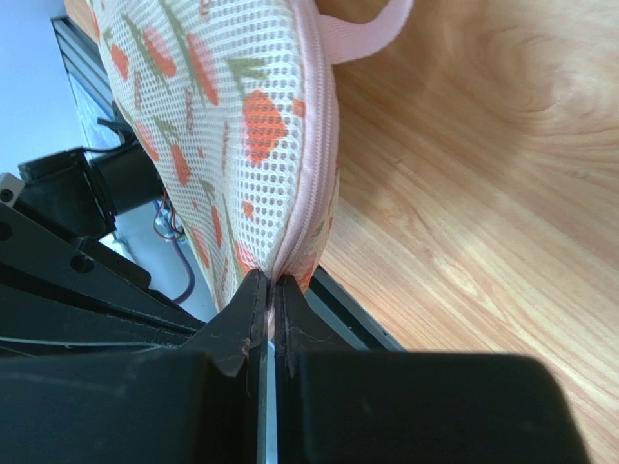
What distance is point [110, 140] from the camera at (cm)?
54.3 cm.
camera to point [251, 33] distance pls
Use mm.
134 mm.
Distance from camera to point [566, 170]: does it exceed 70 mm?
Yes.
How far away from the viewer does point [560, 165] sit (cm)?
14.2 cm.
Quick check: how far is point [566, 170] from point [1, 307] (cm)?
20.7 cm.
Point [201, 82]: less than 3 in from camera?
No.
